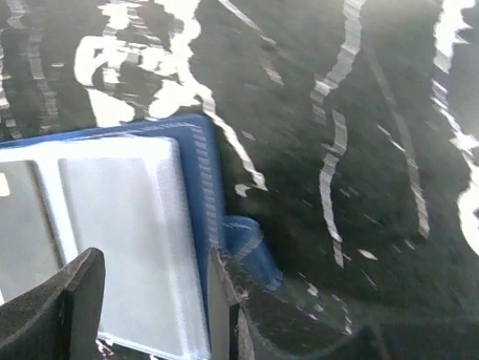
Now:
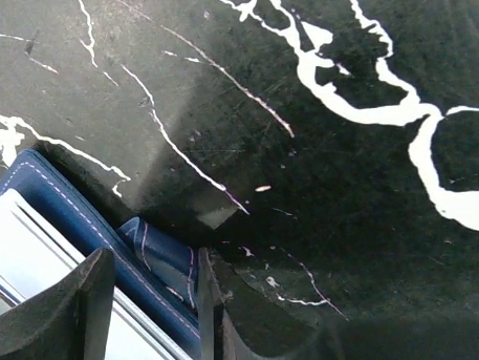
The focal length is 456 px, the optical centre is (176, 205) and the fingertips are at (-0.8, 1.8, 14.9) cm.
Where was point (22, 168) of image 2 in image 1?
[184, 127]
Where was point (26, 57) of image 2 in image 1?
[257, 53]
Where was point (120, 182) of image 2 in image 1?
[252, 185]
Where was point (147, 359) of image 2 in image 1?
[162, 327]
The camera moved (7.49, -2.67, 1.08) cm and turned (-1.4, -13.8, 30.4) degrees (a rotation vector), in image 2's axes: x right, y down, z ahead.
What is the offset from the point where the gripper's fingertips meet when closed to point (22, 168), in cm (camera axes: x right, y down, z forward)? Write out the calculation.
Match in image 1: (184, 127)
Lens distortion: small
Without the rotation = (184, 127) rotated by (1.4, 13.8, -30.4) degrees = (246, 92)
Parallax in x = 246 - 22 = 224 px
Pixels from centre = 246 - 176 = 70 px
Depth = (focal length × move right - pixels from centre × move ahead) / parallax = (456 × 7.49 - 70 × 1.08) / 224 = (3415.44 - 75.6) / 224 = 3339.84 / 224 = 14.9 cm
Right of the camera = (x - centre x) × depth / focal length = (22 - 176) × 14.9 / 456 = -5.0 cm
Down from the camera = (y - centre y) × depth / focal length = (168 - 205) × 14.9 / 456 = -1.2 cm
From the fingertips = (right, down, depth) - fingertips = (-5.0, -1.2, 14.9) - (-0.8, 1.8, 14.9) = (-4.2, -3.0, 0.0) cm
Between the fingers? no
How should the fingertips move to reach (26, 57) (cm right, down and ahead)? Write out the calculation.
Match in image 1: (257, 53)
Lens distortion: small
Without the rotation = (257, 53) rotated by (1.4, 13.8, -30.4) degrees = (273, -18)
Parallax in x = 273 - 26 = 247 px
Pixels from centre = 273 - 176 = 97 px
Depth = (focal length × move right - pixels from centre × move ahead) / parallax = (456 × 7.49 - 97 × 1.08) / 247 = (3415.44 - 104.76) / 247 = 3310.68 / 247 = 13.4 cm
Right of the camera = (x - centre x) × depth / focal length = (26 - 176) × 13.4 / 456 = -4.4 cm
Down from the camera = (y - centre y) × depth / focal length = (57 - 205) × 13.4 / 456 = -4.3 cm
From the fingertips = (right, down, depth) - fingertips = (-4.4, -4.3, 13.4) - (-0.8, 1.8, 14.9) = (-3.6, -6.1, -1.5) cm
Between the fingers? no
